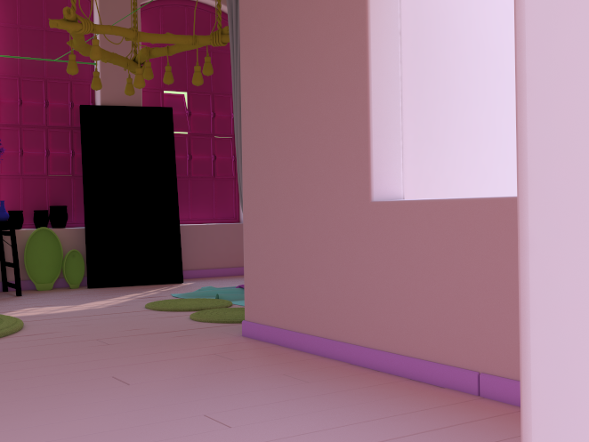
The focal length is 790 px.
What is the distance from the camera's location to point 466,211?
377cm

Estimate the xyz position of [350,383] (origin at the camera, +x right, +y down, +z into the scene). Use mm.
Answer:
(285, 824, 4015)

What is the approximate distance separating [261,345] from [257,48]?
1.99m

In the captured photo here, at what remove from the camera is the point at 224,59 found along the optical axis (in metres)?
10.8

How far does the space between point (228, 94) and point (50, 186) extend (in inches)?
110

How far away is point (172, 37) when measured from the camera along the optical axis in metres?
6.83

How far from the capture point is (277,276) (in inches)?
204

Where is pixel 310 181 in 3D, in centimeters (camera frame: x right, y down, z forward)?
(9, -24, 485)

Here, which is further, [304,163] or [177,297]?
[177,297]

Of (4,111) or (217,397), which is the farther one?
(4,111)

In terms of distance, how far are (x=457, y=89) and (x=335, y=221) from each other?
1.12 meters

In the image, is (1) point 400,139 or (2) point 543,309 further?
(1) point 400,139

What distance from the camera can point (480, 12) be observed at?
494 centimetres

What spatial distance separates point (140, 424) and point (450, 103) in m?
2.69

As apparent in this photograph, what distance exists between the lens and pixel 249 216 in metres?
5.46

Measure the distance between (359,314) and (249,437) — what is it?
1.52m

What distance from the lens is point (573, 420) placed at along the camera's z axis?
2.22 feet

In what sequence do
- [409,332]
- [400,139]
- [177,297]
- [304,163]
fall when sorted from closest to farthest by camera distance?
[409,332] → [400,139] → [304,163] → [177,297]

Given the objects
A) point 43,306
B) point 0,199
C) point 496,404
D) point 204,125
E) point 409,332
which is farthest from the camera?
point 204,125

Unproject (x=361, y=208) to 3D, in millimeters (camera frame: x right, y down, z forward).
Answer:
(375, -70, 4433)

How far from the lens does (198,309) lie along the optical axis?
6975mm

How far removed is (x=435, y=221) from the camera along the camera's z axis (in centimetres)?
395

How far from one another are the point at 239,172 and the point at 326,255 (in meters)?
1.20
